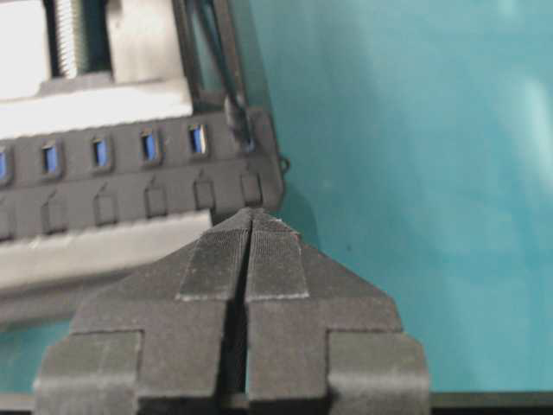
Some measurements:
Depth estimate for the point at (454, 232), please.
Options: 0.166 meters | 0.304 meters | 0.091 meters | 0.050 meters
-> 0.304 meters
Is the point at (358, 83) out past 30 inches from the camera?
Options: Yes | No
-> No
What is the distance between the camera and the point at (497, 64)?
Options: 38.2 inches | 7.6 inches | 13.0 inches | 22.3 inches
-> 13.0 inches
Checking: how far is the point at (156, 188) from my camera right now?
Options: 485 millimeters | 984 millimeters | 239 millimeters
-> 239 millimeters
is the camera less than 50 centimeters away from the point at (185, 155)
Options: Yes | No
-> Yes
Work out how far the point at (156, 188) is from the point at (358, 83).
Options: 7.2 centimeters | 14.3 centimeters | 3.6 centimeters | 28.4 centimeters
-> 14.3 centimeters
